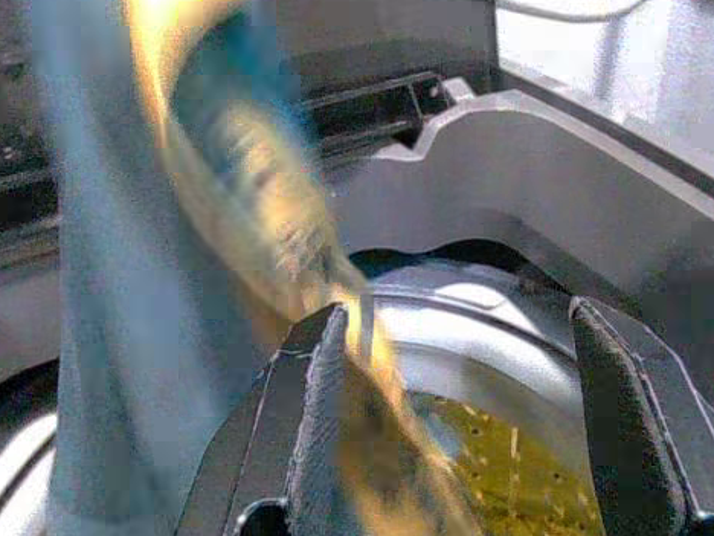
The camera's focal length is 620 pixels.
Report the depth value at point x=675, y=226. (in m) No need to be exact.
0.31
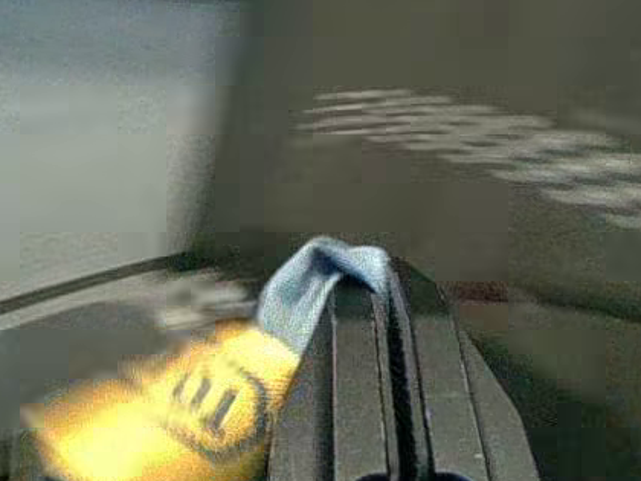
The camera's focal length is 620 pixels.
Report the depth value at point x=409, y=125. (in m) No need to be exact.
0.29
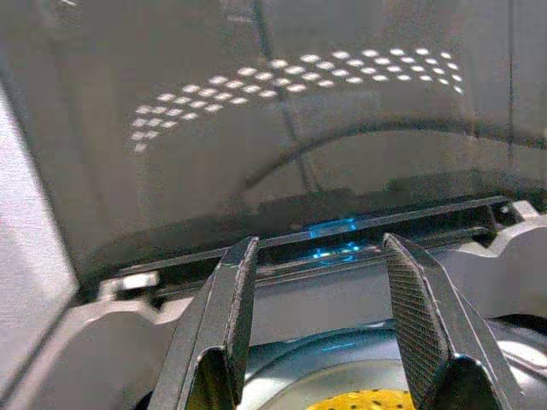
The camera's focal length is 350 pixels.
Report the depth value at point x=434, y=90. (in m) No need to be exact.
0.28
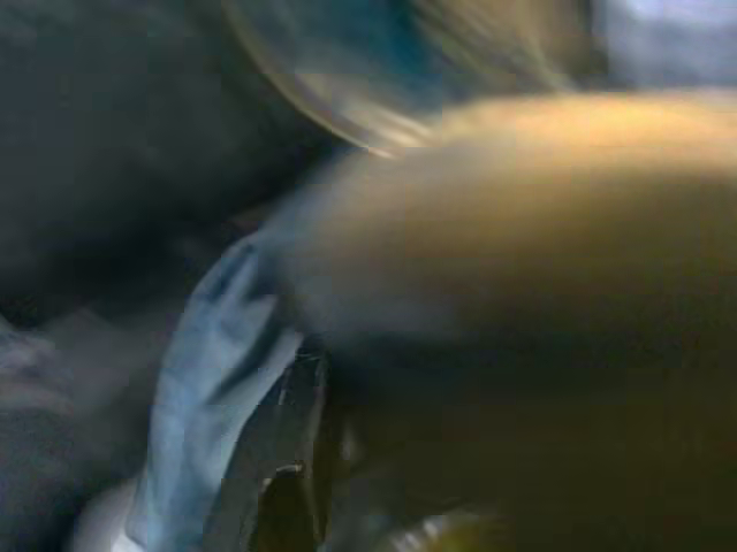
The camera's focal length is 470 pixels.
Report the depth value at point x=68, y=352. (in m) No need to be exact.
0.26
